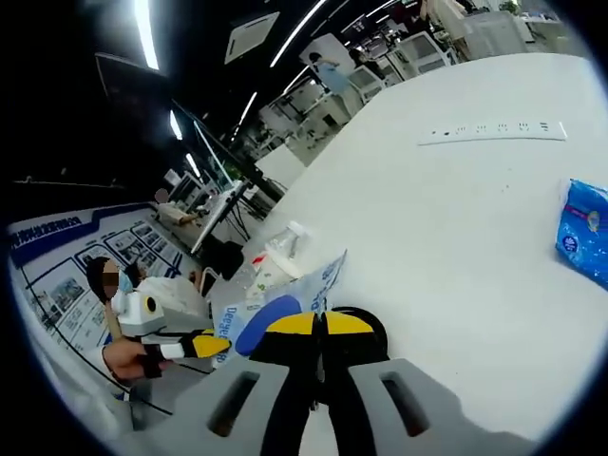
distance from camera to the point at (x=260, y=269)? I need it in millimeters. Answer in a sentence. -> Looking through the camera, the point at (x=260, y=269) is about 296 millimeters away.
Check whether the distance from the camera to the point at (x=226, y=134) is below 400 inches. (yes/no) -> yes
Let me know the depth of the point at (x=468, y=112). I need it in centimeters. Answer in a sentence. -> The point at (x=468, y=112) lies at roughly 26.7 centimeters from the camera.
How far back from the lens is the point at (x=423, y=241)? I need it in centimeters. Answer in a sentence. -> From the lens, the point at (x=423, y=241) is about 20.4 centimeters away.
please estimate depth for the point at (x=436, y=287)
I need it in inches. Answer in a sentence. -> From where the picture was taken, the point at (x=436, y=287) is about 6.2 inches away.
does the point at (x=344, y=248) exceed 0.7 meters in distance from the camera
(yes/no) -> no
